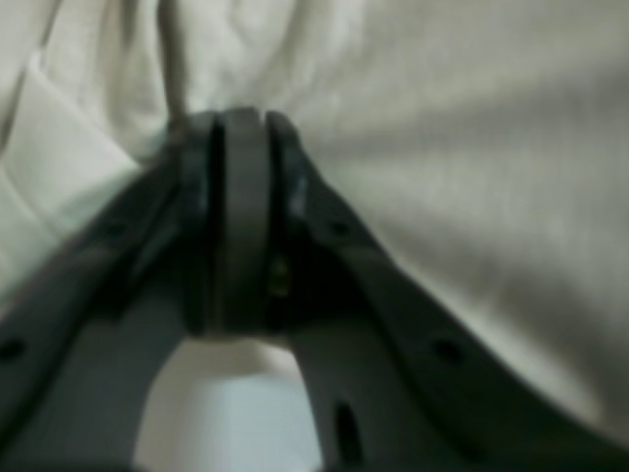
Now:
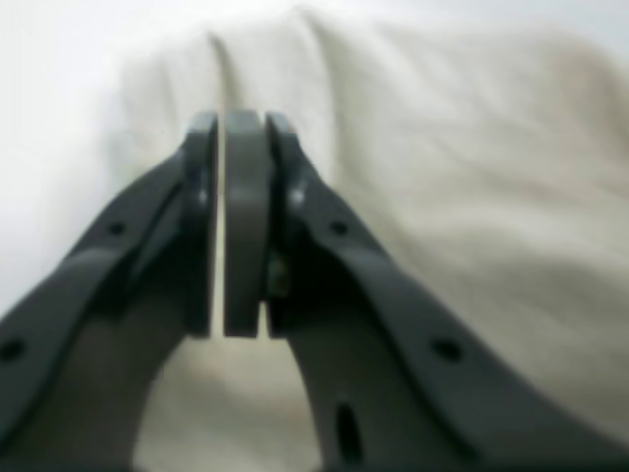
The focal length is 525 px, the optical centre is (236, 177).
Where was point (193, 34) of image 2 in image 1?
out of view
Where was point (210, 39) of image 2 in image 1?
out of view
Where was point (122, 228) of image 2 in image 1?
on the gripper
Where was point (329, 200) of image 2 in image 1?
on the gripper
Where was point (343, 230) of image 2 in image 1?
on the gripper
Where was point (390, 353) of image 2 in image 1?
on the gripper
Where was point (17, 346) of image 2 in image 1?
on the gripper
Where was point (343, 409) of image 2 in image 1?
on the gripper
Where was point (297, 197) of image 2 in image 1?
on the gripper
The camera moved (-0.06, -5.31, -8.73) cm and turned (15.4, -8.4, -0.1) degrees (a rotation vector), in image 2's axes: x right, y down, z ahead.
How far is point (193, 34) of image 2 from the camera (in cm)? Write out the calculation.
In image 1: out of view, so can't triangulate
Depth: about 26.6 cm
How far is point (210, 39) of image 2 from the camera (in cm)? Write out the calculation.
In image 1: out of view, so can't triangulate
Depth: about 26.2 cm
